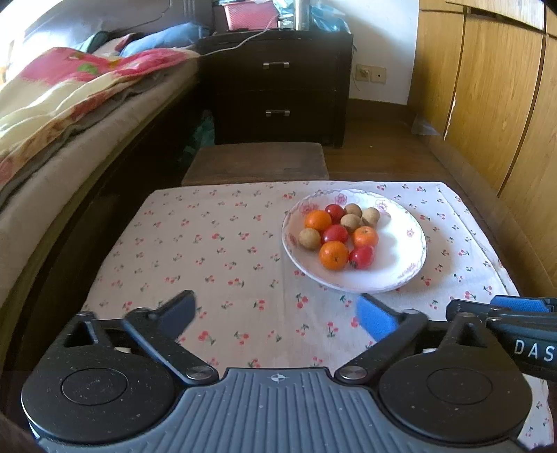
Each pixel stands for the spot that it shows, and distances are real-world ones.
dist the spot at pixel (140, 335) to the spot at pixel (392, 44)	152.0 centimeters
the spot at pixel (140, 335) depth	7.5 centimeters
Euclidean the spot at pixel (148, 288)–the spot at pixel (280, 372)	28.5 centimeters
the spot at pixel (149, 344) → the spot at pixel (369, 166) length	103.0 centimeters
sensor-to-spot at pixel (148, 288) distance	29.4 centimeters
